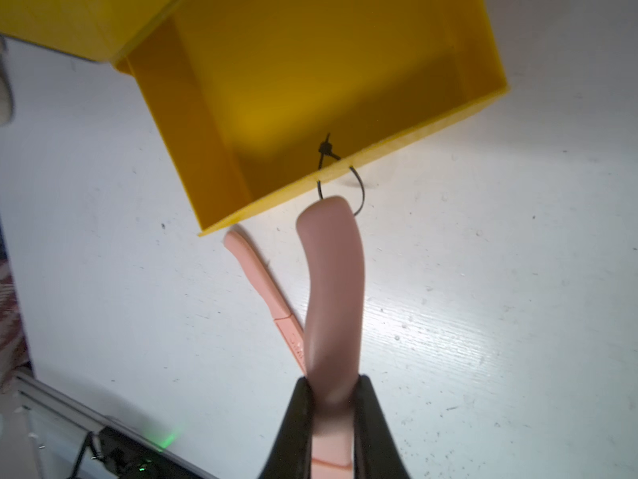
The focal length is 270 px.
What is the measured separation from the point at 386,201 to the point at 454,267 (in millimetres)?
65

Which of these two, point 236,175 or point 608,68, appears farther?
point 236,175

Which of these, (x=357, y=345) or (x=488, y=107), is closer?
(x=357, y=345)

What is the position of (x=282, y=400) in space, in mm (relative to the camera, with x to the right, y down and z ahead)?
(-35, 149, 270)

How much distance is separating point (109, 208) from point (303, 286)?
238 millimetres

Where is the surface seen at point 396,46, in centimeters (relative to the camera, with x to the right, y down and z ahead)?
(4.9, -11.3, 16.6)

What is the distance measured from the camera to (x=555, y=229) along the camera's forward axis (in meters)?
0.161

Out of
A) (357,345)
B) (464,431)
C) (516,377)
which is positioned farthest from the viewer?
(464,431)

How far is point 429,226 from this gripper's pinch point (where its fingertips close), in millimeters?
131

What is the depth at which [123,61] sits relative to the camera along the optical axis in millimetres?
165

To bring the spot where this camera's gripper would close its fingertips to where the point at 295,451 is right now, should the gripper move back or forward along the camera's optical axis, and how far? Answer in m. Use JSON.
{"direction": "back", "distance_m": 0.042}

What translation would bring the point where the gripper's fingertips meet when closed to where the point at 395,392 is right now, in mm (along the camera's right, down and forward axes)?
(60, 69, 127)

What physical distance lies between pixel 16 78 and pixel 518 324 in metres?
0.534

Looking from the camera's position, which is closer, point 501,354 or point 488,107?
point 488,107

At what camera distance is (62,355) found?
0.422m

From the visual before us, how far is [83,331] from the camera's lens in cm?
38.4

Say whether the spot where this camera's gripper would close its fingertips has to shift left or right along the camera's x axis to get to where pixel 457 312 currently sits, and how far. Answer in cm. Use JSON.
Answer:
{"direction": "right", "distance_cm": 9.7}

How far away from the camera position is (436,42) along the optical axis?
0.521 feet

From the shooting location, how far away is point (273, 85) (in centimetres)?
20.0

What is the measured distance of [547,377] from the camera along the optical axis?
180 millimetres

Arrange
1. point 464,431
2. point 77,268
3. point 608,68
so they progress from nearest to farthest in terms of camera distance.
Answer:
1. point 608,68
2. point 464,431
3. point 77,268

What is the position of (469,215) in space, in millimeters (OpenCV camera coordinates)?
(101, -15, 176)

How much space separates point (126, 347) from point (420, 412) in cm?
35.5

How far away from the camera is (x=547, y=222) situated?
0.531ft

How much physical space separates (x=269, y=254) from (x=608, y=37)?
0.813 feet

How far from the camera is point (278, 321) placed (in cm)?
24.3

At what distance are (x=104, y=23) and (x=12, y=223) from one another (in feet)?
1.366
